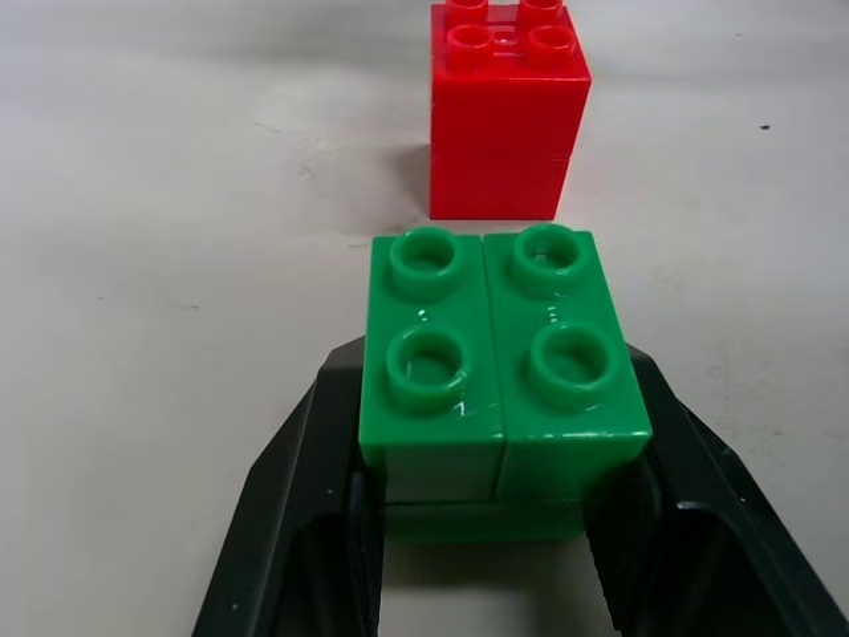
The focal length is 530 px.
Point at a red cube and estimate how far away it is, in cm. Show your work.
Pixel: (507, 118)
Edges: (430, 110), (584, 110)
Size in the image = 584 - 430 = 154 px
Physical size ≈ 3.2 cm
Depth = focal length * physical size / size in the image = 530 * 3.2 / 154 = 11.0 cm
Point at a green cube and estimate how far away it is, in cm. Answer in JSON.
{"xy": [502, 360], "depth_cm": 6.8}
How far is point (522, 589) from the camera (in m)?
0.074
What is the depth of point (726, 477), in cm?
6.2
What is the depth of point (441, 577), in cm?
7.5
